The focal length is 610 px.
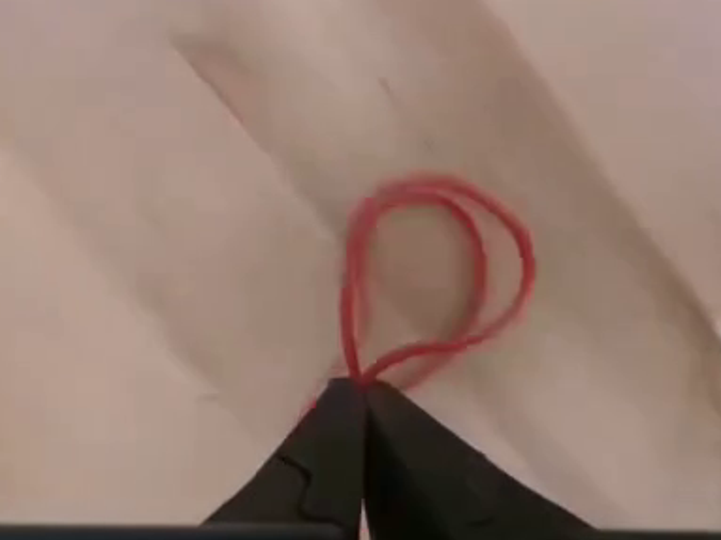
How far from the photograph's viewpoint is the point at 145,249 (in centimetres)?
13.5

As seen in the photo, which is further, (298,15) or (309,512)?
(298,15)

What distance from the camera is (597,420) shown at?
0.428ft

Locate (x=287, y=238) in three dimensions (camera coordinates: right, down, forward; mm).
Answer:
(-16, -7, 131)

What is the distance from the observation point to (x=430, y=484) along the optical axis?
0.220ft

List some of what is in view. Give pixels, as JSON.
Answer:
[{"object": "red rubber band", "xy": [439, 279]}]

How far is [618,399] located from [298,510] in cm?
9.2

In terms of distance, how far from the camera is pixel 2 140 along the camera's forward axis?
134 mm

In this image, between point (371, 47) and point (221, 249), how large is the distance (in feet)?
0.171

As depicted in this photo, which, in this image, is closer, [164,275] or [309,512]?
[309,512]

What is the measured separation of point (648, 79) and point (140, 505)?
0.484ft

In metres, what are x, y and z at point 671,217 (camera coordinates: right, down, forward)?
(0.059, -0.010, 0.121)

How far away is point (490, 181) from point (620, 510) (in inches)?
3.02

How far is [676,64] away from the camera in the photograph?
11.6 centimetres

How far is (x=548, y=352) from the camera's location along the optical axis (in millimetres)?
129

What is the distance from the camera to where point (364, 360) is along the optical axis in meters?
0.134

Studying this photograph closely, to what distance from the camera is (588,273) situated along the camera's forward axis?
125mm
